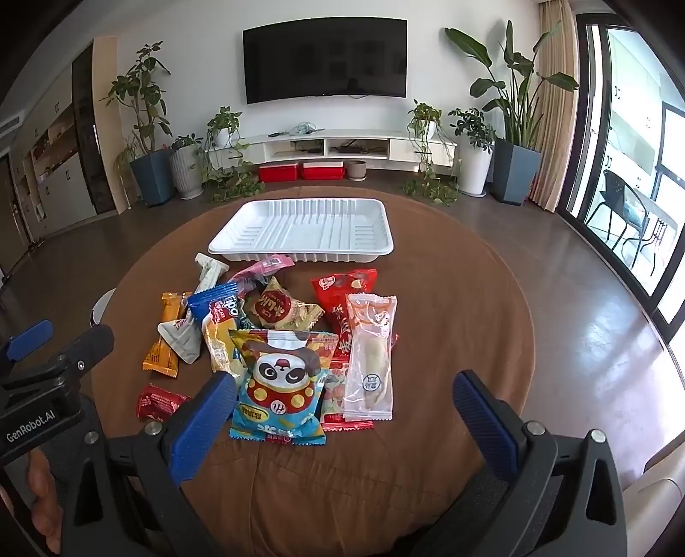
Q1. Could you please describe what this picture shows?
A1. The picture shows a pile of colourful snack packages and an empty white tray on a round table with a brown covering, with gripper jaws in the foreground and a television and potted plants in the background.

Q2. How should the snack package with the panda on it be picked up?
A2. Grip it gently to avoid crushing the contents.

Q3. If you stretched a string from the small brown pot at pixel (x=356, y=169) straight to pixel (x=352, y=70), how long would it be (cm)?
A3. 85.4

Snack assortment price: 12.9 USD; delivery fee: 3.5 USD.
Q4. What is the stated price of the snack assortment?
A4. The stated price of the snack assortment is 12.9 USD.

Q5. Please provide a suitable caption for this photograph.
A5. Assorted packaged snacks lie beside a white tray on a round table in a living room.

Q6. Estimate the distance from the camera to the small brown pot at pixel (x=356, y=169). Report lengths in cm.
A6. 187.4

Q7. depth from camera for pixel (x=276, y=241)
Report lengths in cm.
A7. 40.6

